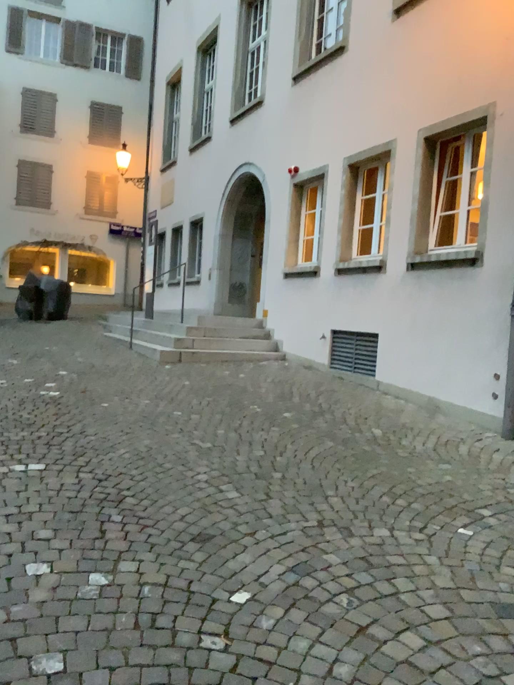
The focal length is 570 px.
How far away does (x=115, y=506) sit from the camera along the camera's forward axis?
3.13 metres

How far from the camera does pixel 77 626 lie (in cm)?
207

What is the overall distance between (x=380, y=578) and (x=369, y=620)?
13.5 inches

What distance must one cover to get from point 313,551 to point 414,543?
562 mm

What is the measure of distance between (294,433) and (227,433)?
565mm

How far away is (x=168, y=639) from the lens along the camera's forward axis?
2053 mm

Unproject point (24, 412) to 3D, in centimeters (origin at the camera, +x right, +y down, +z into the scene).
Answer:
(-192, 64, 473)

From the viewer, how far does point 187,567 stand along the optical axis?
8.40ft

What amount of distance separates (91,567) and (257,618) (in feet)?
2.52

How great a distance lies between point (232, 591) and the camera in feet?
7.87

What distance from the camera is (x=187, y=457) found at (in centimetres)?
403

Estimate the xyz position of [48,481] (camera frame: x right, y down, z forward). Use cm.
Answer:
(-123, 87, 337)

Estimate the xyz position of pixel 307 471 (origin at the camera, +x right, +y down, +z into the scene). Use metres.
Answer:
(0.36, 0.94, 3.93)

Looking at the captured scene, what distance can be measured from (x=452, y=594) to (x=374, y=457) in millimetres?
1814

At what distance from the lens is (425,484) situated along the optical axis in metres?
3.81

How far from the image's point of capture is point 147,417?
489 centimetres

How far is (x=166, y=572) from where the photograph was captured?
250cm
